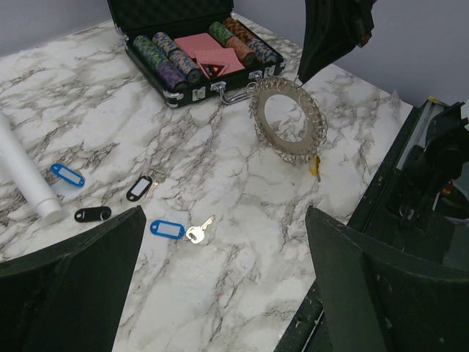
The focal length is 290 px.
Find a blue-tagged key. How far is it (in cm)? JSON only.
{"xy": [168, 229], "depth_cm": 40.3}
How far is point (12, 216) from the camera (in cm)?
38.1
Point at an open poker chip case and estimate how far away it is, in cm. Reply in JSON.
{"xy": [198, 91], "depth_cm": 53.9}
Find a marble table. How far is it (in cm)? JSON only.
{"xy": [242, 213], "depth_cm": 44.0}
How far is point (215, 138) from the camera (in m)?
0.523
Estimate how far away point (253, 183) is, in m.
0.477
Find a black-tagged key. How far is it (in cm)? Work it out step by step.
Location: (138, 188)
Edge pixels: (129, 201), (149, 176)
Size in pixels = sqrt((149 - 129)**2 + (201 - 176)**2) = 32 px
Actual size ~ 4.8 cm
Distance = focal length * actual size / size in pixels = 290 * 4.8 / 32 = 43.5 cm
